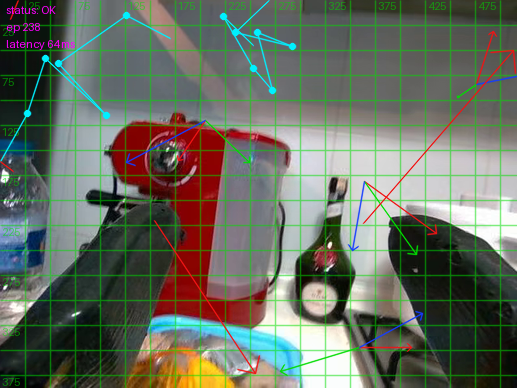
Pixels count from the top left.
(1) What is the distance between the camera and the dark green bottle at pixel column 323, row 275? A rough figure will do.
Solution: Maybe 20in.
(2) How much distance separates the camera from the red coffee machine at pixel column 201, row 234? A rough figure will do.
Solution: About 17in.
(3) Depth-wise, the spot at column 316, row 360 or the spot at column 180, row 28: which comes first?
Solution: The spot at column 316, row 360 is nearer.
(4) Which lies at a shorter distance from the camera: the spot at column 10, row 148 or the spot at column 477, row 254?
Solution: The spot at column 477, row 254 is the nearer one.
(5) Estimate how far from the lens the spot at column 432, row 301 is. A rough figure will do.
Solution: About 3in from the camera.
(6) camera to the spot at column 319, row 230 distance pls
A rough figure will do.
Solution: 24in, roughly.
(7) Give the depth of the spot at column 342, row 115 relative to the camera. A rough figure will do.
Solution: Its depth is about 24in.
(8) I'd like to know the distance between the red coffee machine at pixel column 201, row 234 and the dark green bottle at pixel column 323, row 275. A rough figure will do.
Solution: The distance is about 8in.
